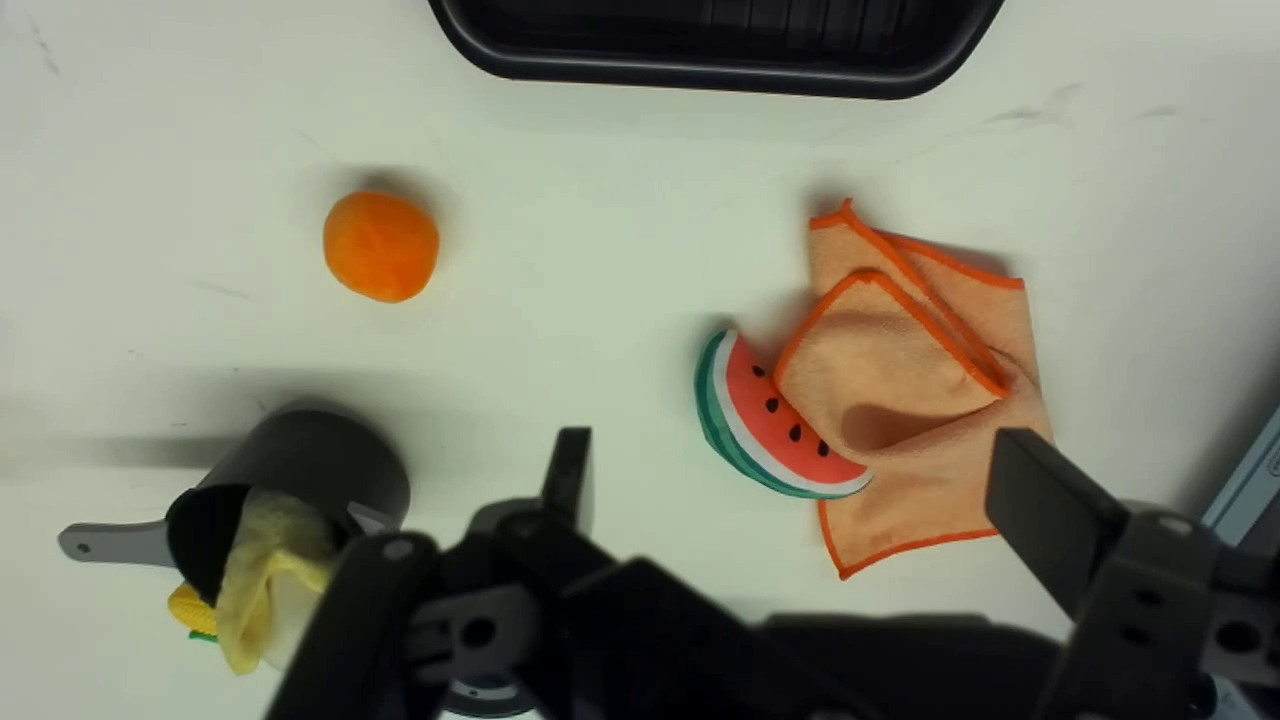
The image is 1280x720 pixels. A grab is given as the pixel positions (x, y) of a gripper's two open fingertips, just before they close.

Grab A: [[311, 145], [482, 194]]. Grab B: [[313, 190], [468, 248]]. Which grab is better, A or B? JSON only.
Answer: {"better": "B", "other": "misses"}

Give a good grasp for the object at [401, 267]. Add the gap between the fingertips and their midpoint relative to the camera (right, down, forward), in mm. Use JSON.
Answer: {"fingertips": [[322, 185], [451, 282]], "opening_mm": 79, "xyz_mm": [-133, -67, 384]}

